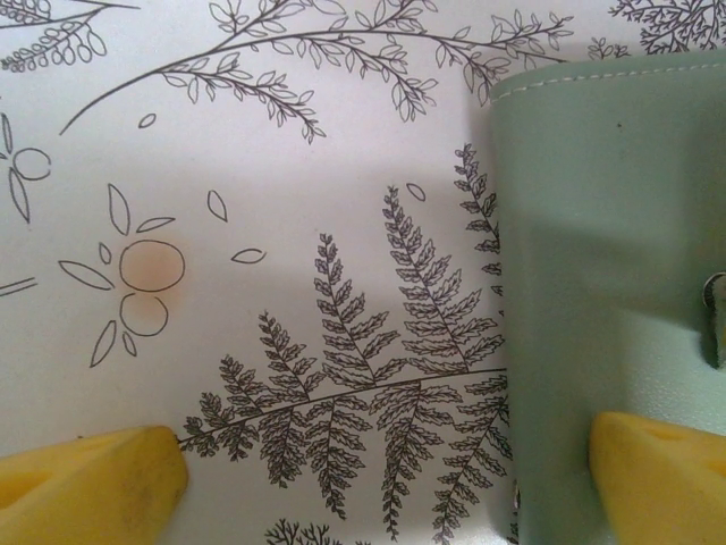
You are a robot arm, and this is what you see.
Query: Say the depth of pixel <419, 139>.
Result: 9.9 centimetres
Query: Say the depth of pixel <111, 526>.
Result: 7.7 centimetres
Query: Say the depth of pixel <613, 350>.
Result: 9.0 centimetres
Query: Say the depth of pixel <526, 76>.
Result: 8.8 centimetres
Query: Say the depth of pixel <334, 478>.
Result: 9.6 centimetres
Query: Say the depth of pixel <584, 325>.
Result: 8.9 centimetres
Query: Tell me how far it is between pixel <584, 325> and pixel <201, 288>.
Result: 7.9 centimetres
